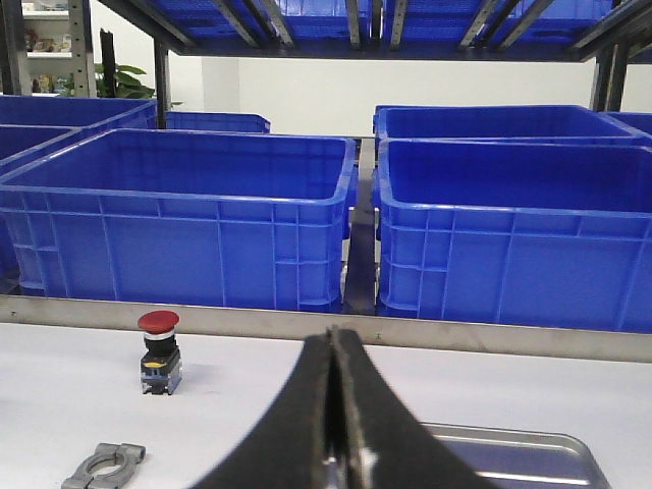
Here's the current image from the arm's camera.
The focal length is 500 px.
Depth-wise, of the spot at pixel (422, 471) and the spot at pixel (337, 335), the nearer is the spot at pixel (422, 471).
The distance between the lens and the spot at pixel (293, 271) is 59.6cm.
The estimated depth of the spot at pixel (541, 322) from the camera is 58.9cm.
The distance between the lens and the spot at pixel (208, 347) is 59.1cm.
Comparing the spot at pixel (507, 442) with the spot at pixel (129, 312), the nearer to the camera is the spot at pixel (507, 442).
